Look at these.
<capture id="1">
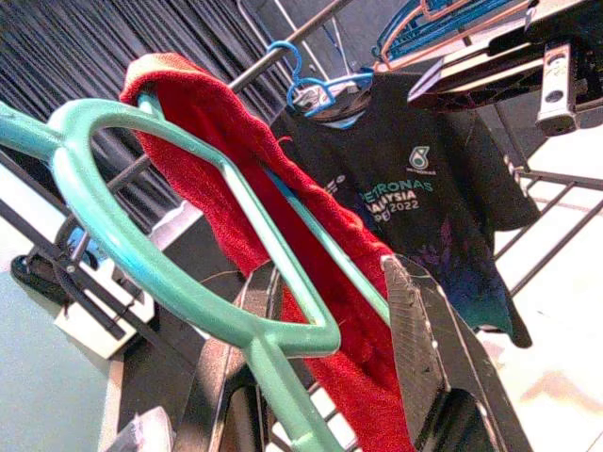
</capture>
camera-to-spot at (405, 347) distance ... 8.6cm
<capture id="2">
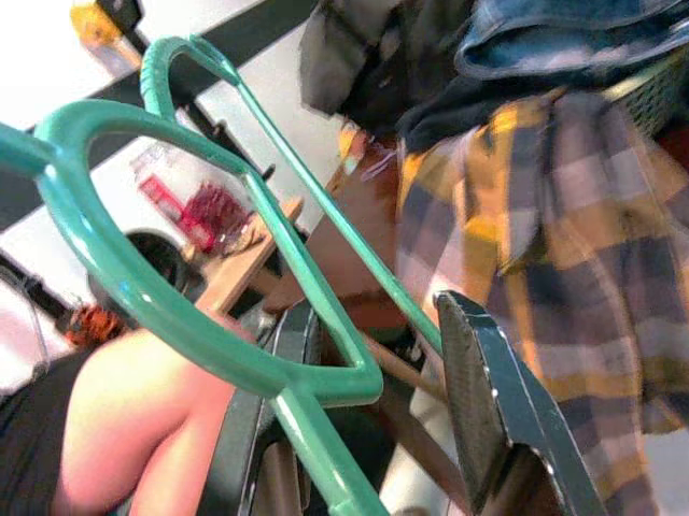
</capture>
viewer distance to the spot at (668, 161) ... 32.8cm
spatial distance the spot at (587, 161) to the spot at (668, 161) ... 5.7cm
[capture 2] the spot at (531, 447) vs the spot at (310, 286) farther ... the spot at (310, 286)
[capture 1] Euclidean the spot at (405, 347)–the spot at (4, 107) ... 9.3cm
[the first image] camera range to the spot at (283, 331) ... 7.8cm
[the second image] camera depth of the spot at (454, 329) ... 9.5cm
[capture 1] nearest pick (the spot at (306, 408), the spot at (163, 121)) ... the spot at (306, 408)
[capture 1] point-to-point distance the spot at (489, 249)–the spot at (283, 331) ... 66.2cm
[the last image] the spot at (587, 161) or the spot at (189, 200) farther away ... the spot at (189, 200)
